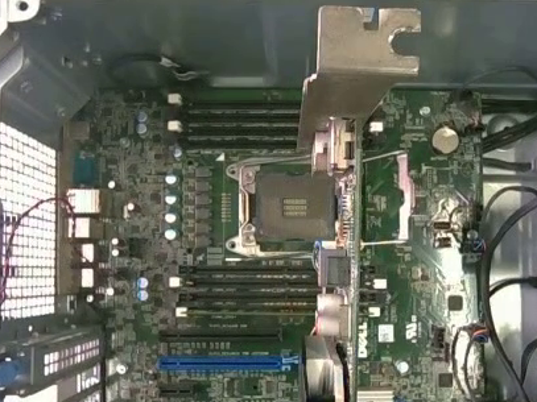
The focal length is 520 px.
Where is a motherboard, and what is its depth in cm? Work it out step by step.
Pixel: (223, 244)
Opposite edges: (93, 288), (473, 276)
Size in pixels = √((473 − 93)² + (288 − 276)²) = 380 px
Real size ≈ 28.4 cm
Depth = focal length × real size / size in pixels = 520 × 28.4 / 380 = 38.9 cm
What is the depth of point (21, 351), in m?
0.28
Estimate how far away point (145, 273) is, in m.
0.39
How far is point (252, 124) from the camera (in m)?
0.39
